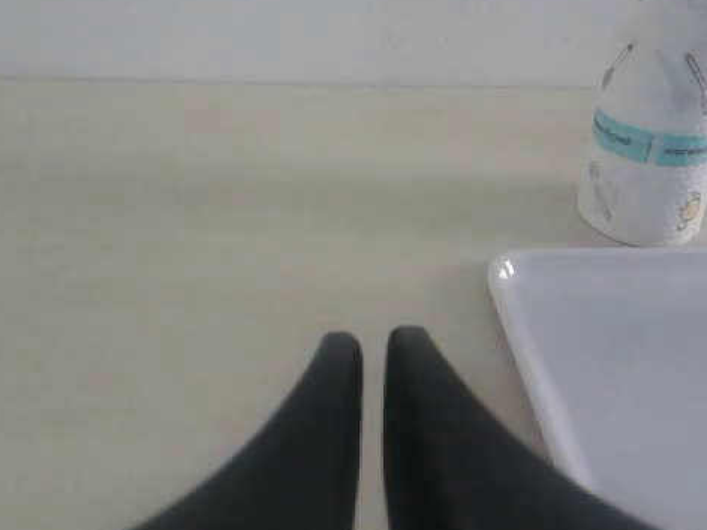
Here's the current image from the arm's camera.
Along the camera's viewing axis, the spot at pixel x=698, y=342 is 39.7 cm out.
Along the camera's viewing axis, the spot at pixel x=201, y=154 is 56.2 cm out.
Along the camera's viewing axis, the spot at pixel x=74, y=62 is 65.5 cm out.
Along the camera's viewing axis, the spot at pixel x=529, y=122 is 62.7 cm out.
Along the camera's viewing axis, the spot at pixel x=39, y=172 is 53.3 cm out.
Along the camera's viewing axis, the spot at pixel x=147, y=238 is 46.9 cm out.
